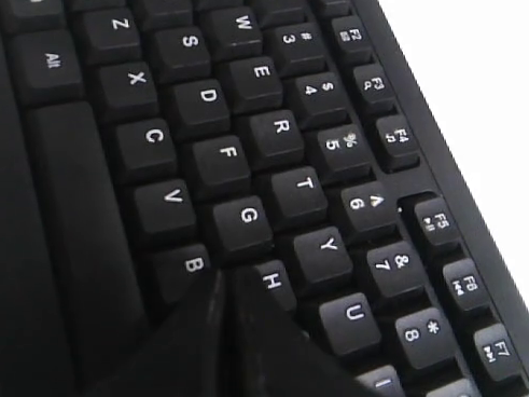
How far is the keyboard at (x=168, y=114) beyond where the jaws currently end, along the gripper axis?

4.8 cm

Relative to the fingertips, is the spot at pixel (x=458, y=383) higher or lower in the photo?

Lower

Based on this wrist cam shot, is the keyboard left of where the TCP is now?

Yes

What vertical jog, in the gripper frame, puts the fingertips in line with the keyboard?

3.9 cm up

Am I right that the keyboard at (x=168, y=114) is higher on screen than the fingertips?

Yes

